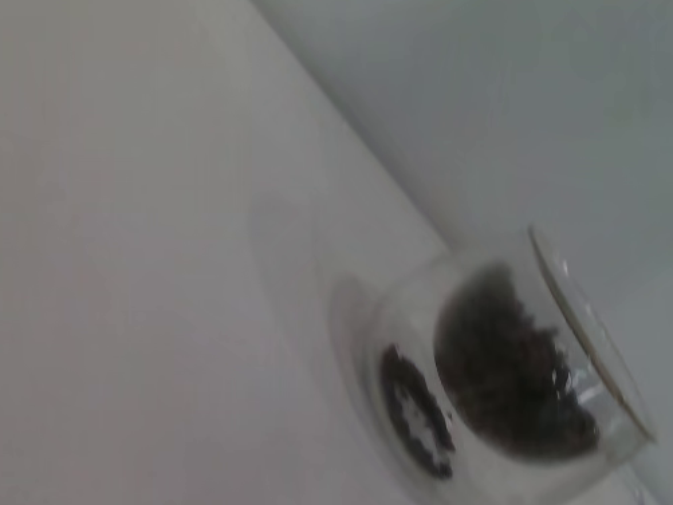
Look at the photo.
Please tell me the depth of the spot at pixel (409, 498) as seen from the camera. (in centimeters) 26.7 cm
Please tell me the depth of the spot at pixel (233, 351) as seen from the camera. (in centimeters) 22.2 cm
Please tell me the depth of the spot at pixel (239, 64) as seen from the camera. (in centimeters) 36.4 cm
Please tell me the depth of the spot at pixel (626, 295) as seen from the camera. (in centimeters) 62.0 cm
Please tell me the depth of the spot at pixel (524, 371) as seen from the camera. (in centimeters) 25.6 cm
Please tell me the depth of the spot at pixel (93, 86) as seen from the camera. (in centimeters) 23.5 cm
